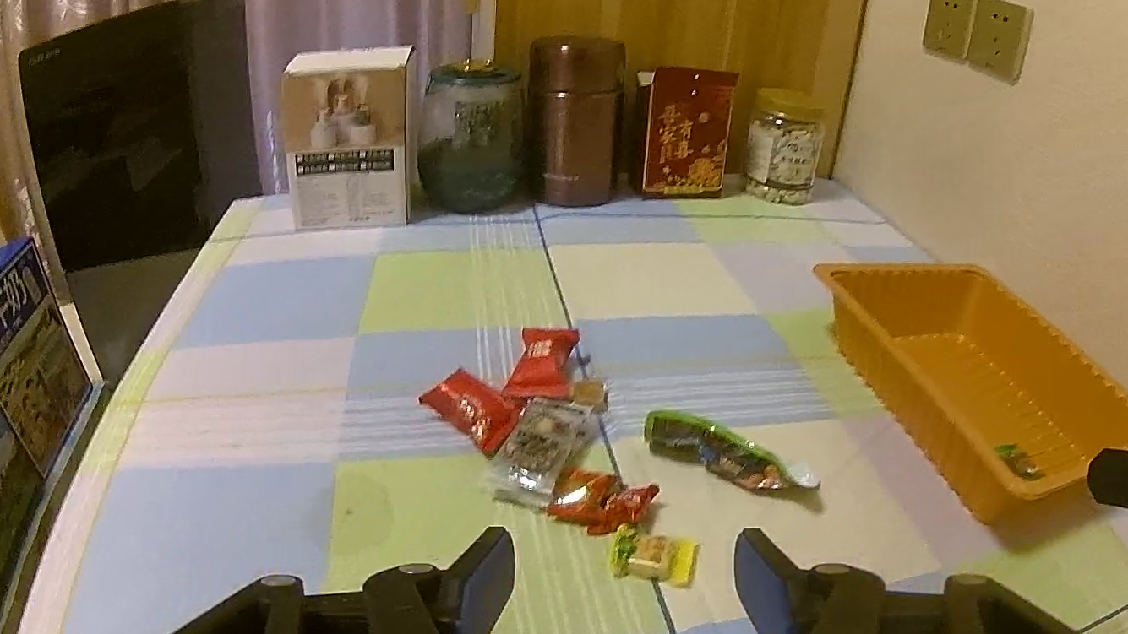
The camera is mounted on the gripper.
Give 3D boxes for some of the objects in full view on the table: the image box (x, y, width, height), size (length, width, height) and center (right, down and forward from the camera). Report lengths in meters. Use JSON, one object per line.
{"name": "red snack packet", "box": [546, 469, 113, 66], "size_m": [0.057, 0.032, 0.016], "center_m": [0.022, 0.104, 0.346]}
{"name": "clear plastic snack packet", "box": [488, 399, 107, 111], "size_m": [0.079, 0.042, 0.017], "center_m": [-0.014, 0.081, 0.379]}
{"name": "green snack packet", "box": [644, 410, 176, 81], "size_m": [0.108, 0.023, 0.034], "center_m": [0.101, 0.083, 0.367]}
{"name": "red snack packet", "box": [418, 368, 102, 88], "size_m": [0.061, 0.032, 0.027], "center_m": [-0.061, 0.059, 0.402]}

